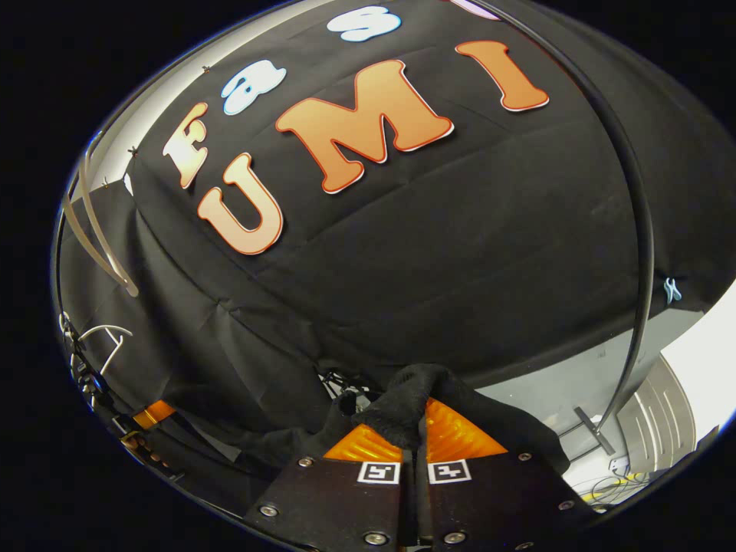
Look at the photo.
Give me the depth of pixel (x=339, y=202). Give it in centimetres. 63.9
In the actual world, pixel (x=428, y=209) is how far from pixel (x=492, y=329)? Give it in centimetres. 56.5
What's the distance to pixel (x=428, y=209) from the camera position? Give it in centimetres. 60.9
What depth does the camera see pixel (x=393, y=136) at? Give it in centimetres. 51.4
